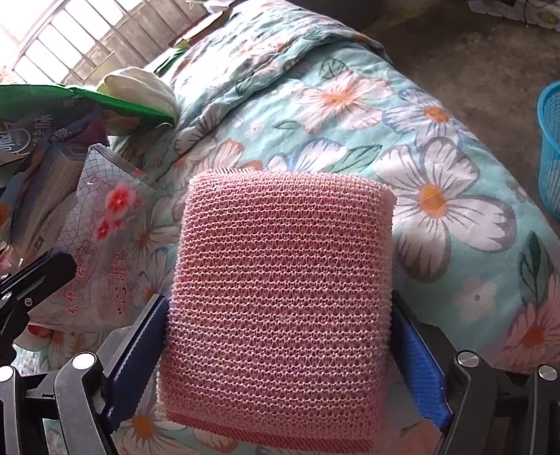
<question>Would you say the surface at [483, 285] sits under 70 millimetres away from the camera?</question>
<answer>No</answer>
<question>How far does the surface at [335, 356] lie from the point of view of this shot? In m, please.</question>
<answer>Approx. 0.091 metres</answer>
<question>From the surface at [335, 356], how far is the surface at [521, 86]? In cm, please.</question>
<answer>Approx. 98.8 centimetres</answer>
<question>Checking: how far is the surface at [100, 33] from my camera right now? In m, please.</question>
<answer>Approx. 1.610 metres</answer>
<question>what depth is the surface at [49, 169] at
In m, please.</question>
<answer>Approx. 0.238 metres</answer>
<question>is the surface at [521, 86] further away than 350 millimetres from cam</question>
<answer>Yes</answer>
